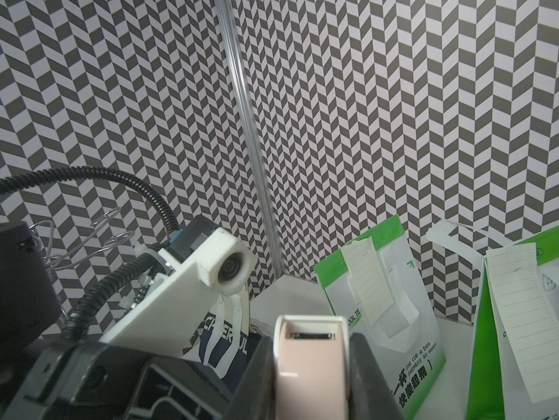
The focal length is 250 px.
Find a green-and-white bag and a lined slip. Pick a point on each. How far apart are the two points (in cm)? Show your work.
Green-and-white bag: at (405, 359), depth ≈ 39.6 cm
Lined slip: at (366, 282), depth ≈ 37.1 cm
Difference across the image ≈ 13.8 cm
Depth difference = 39.6 - 37.1 = 2.5 cm
Distance = sqrt(difference across the image^2 + depth difference^2) = sqrt(13.8^2 + 2.5^2) = 14.0 cm
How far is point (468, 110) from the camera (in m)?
0.425
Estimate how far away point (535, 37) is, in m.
0.350
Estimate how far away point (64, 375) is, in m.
0.100
